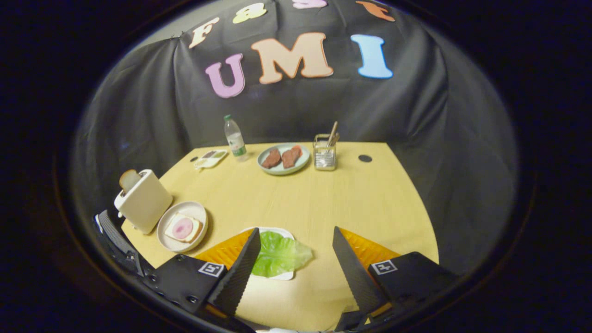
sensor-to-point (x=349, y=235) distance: 125mm
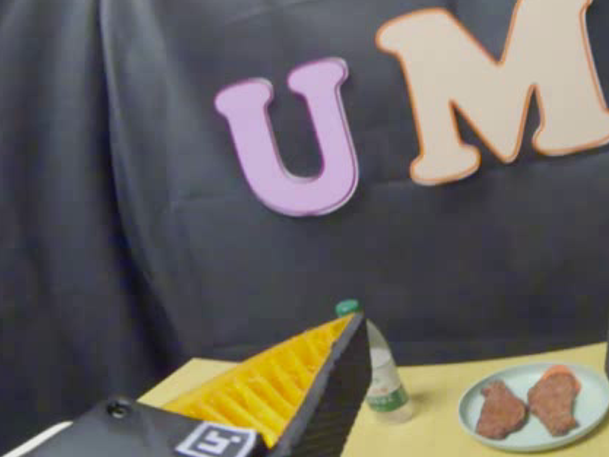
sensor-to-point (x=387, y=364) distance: 631mm
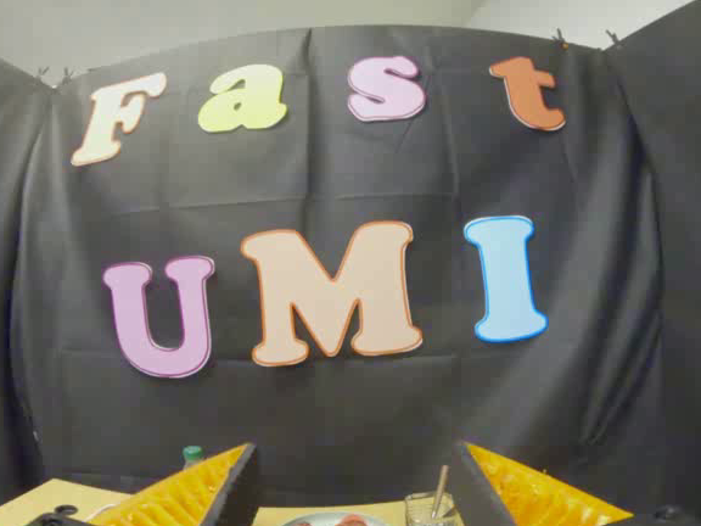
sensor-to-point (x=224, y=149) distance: 876mm
